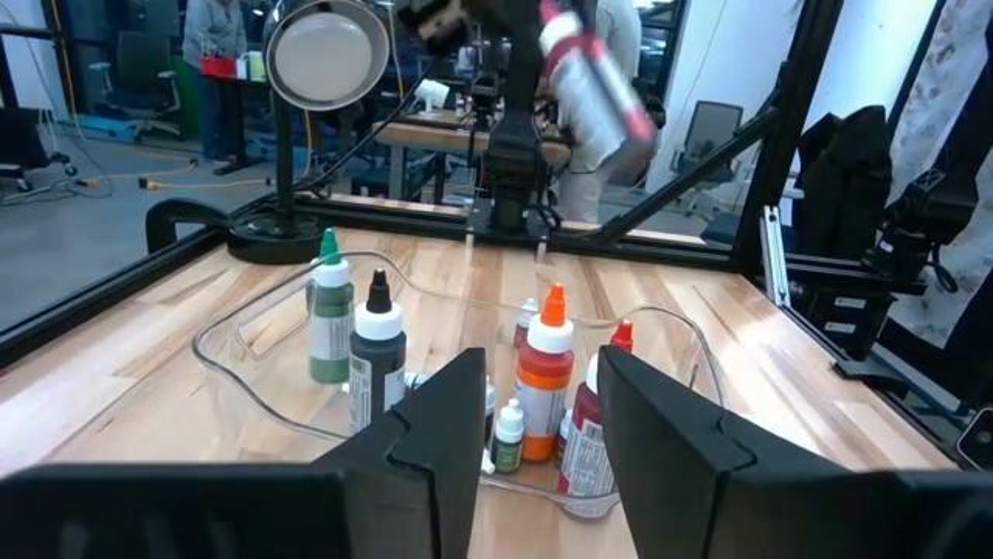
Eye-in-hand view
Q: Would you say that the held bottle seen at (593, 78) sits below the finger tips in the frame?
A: No.
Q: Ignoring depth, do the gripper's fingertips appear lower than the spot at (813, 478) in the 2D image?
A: No.
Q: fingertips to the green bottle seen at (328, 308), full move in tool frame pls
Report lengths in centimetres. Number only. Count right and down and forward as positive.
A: [-13.8, 8.6, 24.3]
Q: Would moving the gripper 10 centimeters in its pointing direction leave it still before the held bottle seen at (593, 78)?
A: Yes.
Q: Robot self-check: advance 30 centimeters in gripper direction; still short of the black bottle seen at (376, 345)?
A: No.
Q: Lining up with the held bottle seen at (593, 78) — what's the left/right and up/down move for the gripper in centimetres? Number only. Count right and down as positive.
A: [4.0, -6.8]
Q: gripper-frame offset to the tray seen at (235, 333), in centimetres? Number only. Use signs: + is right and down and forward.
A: [-25.0, 13.9, 31.0]
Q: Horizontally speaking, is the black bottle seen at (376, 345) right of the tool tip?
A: No.
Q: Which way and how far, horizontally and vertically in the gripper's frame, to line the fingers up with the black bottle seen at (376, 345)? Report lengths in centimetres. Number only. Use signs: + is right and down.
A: [-7.6, 6.4]
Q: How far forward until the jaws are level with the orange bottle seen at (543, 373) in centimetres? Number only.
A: 17.7
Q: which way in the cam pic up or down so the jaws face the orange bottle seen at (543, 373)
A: down
